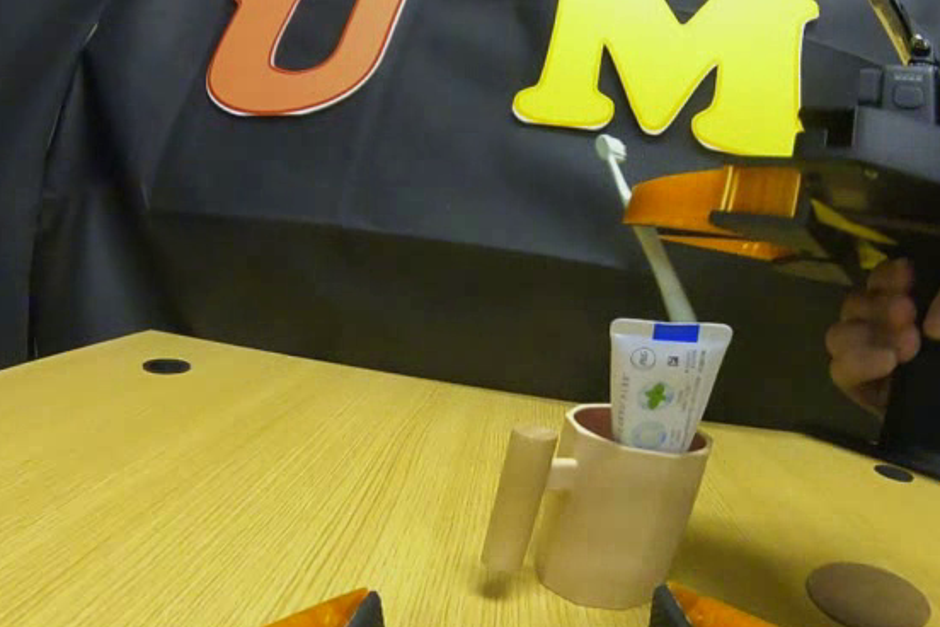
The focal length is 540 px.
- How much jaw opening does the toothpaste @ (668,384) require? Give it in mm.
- Around 41 millimeters
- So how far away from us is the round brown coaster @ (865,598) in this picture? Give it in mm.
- Around 253 millimeters
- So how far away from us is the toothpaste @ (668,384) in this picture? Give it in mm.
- Around 203 millimeters
